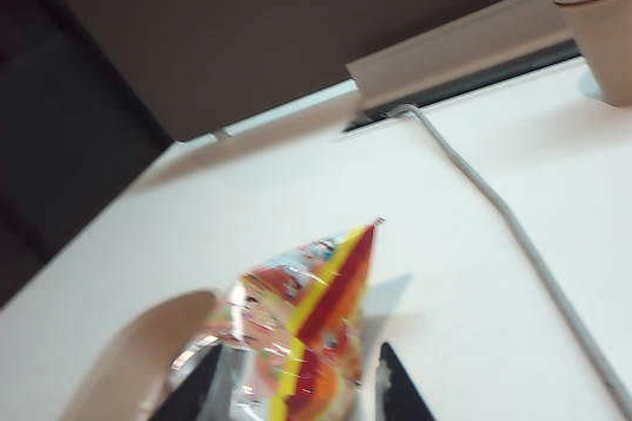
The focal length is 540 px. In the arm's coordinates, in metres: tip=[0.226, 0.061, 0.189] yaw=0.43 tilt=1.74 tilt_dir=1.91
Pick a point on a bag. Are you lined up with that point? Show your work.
Bag: pixel (311, 302)
Spot straight below the gripper: below the image
Gap right in the image ≈ -0.078 m
Gap up in the image ≈ 0.189 m
Image right, in the arm's axes = (cos(yaw), sin(yaw)) = (cos(0.43), sin(0.43)) = (0.909, 0.417)
Image up, in the arm's axes = (-sin(yaw), cos(yaw)) = (-0.417, 0.909)
Move = gap right * image right + gap up * image up = -0.078 * (0.909, 0.417) + 0.189 * (-0.417, 0.909) = (-0.150, 0.139) m
Target = tip + move = (0.226, 0.061) + (-0.150, 0.139) = (0.076, 0.200) m
Length of the move = sqrt((-0.150)^2 + 0.139^2) = 0.205 m
Lined up (within 0.02 m)? 0.205 >= 0.02, so no
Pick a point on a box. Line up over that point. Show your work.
Box: pixel (136, 361)
Spot straight below the gripper: below the image
Gap right in the image ≈ -0.252 m
Gap up in the image ≈ 0.251 m
Image right, in the arm's axes = (cos(yaw), sin(yaw)) = (cos(0.43), sin(0.43)) = (0.909, 0.417)
Image up, in the arm's axes = (-sin(yaw), cos(yaw)) = (-0.417, 0.909)
Move = gap right * image right + gap up * image up = -0.252 * (0.909, 0.417) + 0.251 * (-0.417, 0.909) = (-0.334, 0.123) m
Target = tip + move = (0.226, 0.061) + (-0.334, 0.123) = (-0.108, 0.184) m
Length of the move = sqrt((-0.334)^2 + 0.123^2) = 0.356 m
Lined up before moving (within 0.02 m)? 0.356 >= 0.02, so no
